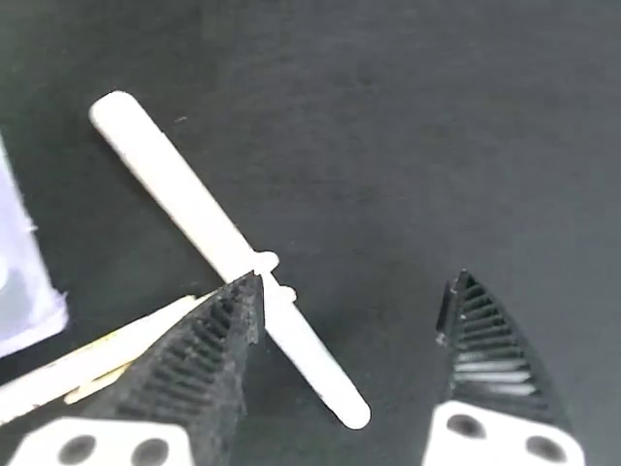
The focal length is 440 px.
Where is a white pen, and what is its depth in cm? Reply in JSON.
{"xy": [209, 234], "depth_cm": 15.0}
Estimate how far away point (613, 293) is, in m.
0.223
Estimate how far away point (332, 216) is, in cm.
16.8
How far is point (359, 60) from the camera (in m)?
0.161
